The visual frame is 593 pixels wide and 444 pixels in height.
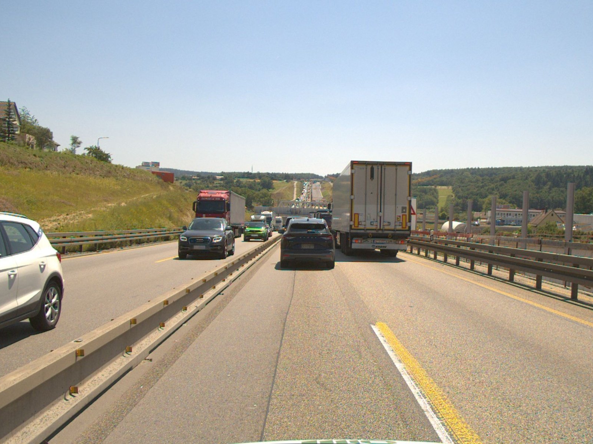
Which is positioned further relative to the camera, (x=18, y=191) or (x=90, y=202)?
(x=90, y=202)

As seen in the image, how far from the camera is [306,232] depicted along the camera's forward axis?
18.8 meters

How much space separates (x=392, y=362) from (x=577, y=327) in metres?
4.11

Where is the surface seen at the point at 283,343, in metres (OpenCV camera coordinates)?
(-0.16, 1.42, 7.36)

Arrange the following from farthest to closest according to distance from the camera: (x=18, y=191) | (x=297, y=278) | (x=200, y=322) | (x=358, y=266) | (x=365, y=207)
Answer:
(x=18, y=191) → (x=365, y=207) → (x=358, y=266) → (x=297, y=278) → (x=200, y=322)

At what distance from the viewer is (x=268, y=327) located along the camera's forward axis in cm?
860

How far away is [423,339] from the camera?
25.5 ft

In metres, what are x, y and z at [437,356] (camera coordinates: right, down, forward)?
(1.61, 1.47, 6.80)

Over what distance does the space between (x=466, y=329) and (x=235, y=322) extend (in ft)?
11.1

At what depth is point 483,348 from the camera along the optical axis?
730 centimetres

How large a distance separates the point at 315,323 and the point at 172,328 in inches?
84.0

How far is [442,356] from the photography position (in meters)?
6.85

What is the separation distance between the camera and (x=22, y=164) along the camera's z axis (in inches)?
3021

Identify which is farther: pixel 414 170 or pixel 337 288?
pixel 414 170

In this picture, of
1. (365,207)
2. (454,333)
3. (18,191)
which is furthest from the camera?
(18,191)

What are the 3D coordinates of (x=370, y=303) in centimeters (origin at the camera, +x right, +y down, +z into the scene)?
(139, 147, 1124)

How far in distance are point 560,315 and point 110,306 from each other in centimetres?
780

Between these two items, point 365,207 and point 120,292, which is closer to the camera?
point 120,292

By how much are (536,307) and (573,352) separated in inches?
164

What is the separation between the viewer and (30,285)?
750cm

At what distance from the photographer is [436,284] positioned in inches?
591

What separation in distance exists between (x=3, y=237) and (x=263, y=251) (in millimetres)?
19823

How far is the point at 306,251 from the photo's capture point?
18820 millimetres
